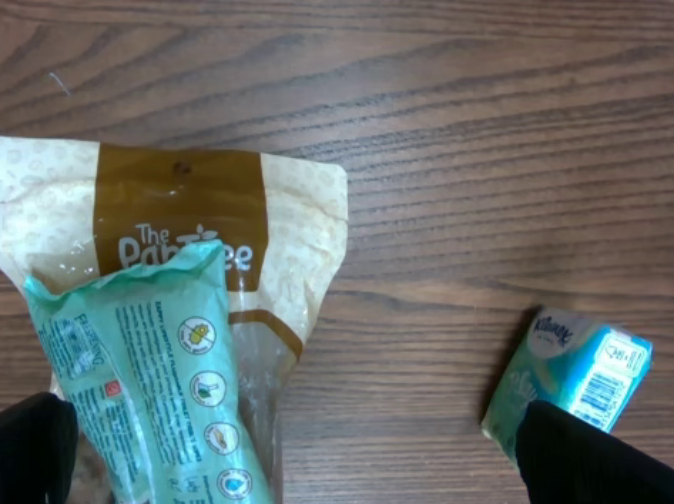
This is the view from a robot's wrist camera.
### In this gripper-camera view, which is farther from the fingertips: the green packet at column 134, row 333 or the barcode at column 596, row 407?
barcode

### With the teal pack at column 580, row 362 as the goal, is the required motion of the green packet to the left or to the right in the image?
right

